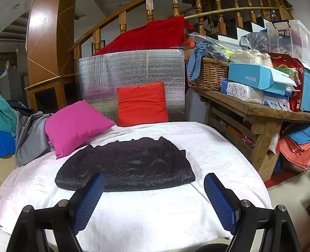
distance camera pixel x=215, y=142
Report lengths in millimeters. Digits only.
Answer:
733
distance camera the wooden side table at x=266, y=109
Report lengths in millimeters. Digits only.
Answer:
499
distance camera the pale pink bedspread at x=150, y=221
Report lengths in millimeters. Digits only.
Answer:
335
